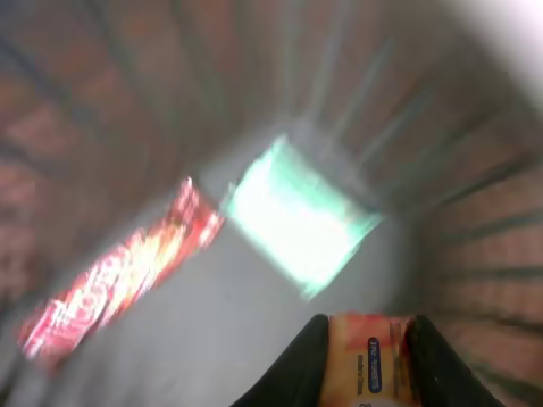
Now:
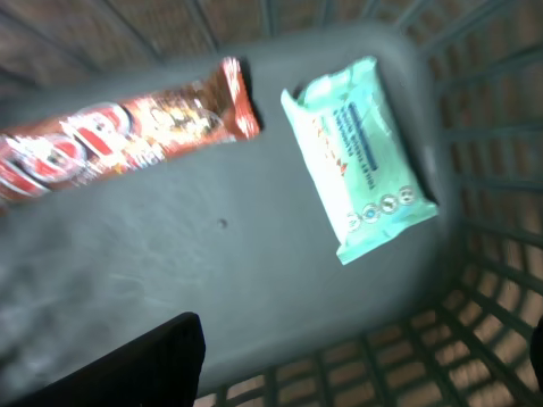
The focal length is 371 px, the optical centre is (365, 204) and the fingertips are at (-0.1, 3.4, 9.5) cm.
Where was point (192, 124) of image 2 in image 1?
[174, 237]
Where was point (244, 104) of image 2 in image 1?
[205, 209]
